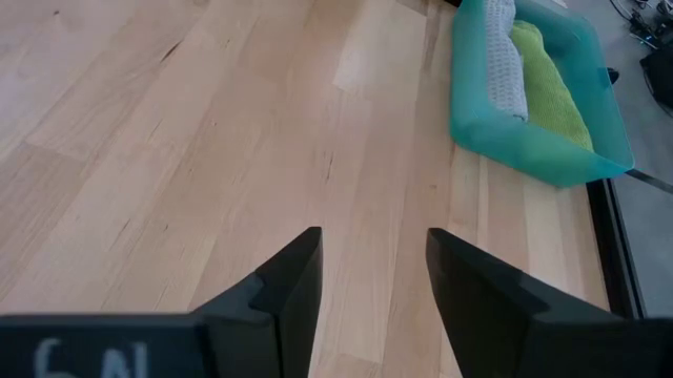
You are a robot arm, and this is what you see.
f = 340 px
> A card covers exactly one half of the image, left or right. Which half must it be if the part of the translucent teal basket located at (491,132) is hidden? Format: JSON
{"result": "right"}
> Would pulling the cloth located at (503,59) to the left bring it closer to the centre of the photo? Format: JSON
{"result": "yes"}
